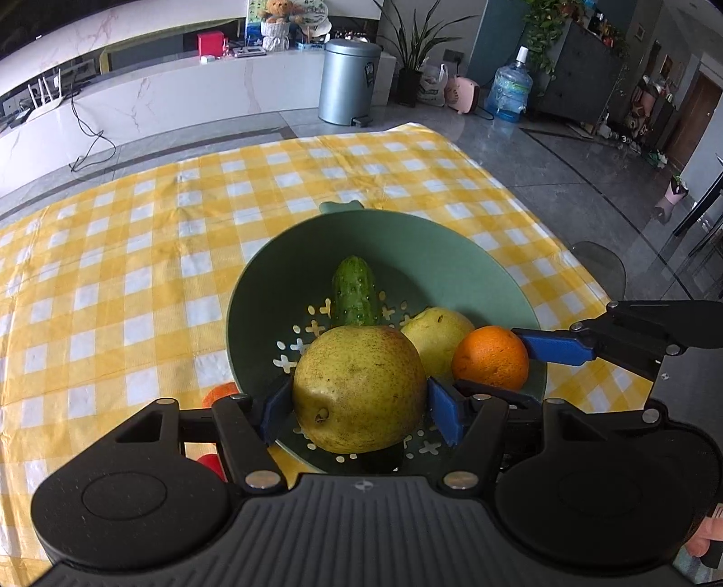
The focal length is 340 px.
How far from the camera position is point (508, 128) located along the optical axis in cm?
185.5

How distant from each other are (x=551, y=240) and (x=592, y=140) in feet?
10.345

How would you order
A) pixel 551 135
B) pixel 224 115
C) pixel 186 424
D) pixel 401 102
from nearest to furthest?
pixel 186 424 → pixel 224 115 → pixel 401 102 → pixel 551 135

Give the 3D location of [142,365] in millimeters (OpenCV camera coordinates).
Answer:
(-173, 50, 221)

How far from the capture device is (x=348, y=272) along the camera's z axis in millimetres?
245

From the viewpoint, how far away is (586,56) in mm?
1670

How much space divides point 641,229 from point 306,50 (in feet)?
6.849

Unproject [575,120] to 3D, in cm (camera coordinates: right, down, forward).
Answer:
(208.0, -176.8, 245.2)

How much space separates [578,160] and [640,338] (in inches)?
95.02

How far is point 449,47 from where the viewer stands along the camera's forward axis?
1699mm

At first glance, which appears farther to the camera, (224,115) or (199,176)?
(224,115)

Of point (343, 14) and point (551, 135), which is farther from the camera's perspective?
point (551, 135)

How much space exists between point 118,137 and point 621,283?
6.243ft

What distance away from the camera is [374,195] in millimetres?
392

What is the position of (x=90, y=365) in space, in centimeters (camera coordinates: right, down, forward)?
(-22.6, 5.2, 20.8)

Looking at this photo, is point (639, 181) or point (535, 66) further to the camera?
point (639, 181)

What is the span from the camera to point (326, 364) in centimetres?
12.6

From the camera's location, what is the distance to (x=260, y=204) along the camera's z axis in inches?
13.85

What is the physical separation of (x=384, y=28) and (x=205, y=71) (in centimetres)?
103.2

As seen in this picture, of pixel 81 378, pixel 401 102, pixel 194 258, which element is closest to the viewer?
pixel 81 378

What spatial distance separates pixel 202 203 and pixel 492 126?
6.627 feet

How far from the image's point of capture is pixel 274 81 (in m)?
1.288

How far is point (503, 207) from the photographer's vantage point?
1.417 ft
